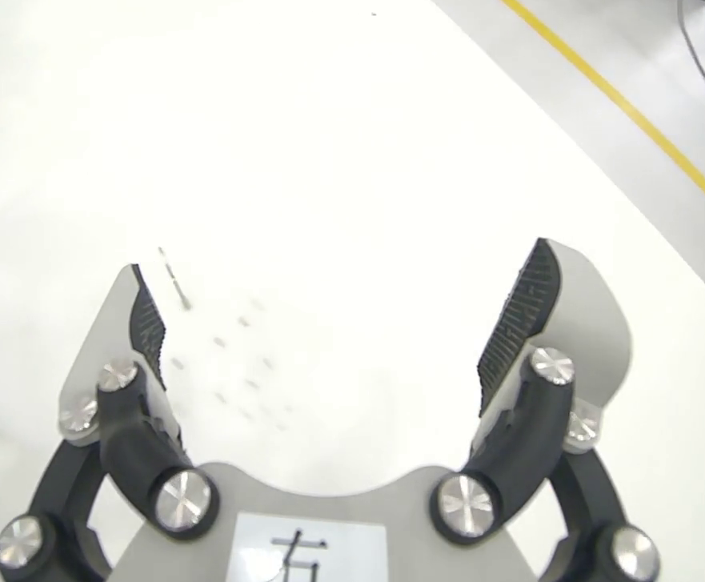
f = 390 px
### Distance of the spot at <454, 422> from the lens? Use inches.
9.5 in

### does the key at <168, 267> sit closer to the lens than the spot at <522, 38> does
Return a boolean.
true

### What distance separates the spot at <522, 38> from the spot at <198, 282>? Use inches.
75.1 in

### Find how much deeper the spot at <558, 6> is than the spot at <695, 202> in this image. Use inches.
9.2 in

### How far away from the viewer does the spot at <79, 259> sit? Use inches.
8.3 in

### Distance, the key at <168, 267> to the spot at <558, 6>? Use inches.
90.1 in

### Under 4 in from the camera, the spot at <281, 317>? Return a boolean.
false

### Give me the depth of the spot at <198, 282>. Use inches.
8.9 in

